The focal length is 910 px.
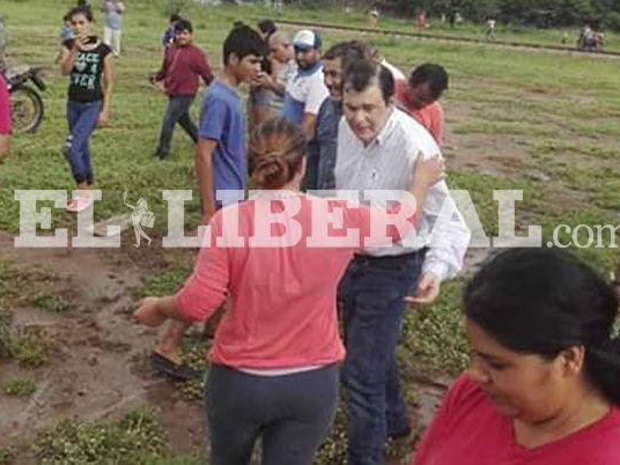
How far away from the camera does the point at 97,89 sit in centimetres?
789

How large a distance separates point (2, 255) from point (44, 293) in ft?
3.26

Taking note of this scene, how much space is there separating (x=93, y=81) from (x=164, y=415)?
13.0ft

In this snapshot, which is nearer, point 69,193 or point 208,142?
point 208,142

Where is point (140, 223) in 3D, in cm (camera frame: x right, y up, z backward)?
(-149, 8, -811)

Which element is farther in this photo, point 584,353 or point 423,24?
point 423,24

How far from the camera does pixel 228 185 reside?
4919 mm

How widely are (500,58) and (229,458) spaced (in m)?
27.3

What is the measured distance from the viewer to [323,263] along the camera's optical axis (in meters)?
2.93

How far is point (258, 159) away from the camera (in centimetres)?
289

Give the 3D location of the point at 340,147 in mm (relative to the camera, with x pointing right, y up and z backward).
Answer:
(132, 366, -3926)

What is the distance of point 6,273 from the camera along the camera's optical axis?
668 centimetres

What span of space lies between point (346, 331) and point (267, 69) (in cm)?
396

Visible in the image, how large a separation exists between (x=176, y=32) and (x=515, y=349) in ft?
29.7

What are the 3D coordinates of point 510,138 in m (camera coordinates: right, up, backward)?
(3.08, 1.45, -13.93)

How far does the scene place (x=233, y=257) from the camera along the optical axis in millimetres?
2794

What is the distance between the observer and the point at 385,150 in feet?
12.0

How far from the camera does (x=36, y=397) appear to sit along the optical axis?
4.92 m

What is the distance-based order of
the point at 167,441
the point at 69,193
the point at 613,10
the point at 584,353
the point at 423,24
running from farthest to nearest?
the point at 613,10
the point at 423,24
the point at 69,193
the point at 167,441
the point at 584,353

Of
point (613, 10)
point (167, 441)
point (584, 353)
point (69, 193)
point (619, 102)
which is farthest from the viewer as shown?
point (613, 10)

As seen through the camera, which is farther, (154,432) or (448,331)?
(448,331)

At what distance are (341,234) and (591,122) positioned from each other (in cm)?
1455

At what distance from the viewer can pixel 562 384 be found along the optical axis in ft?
5.70
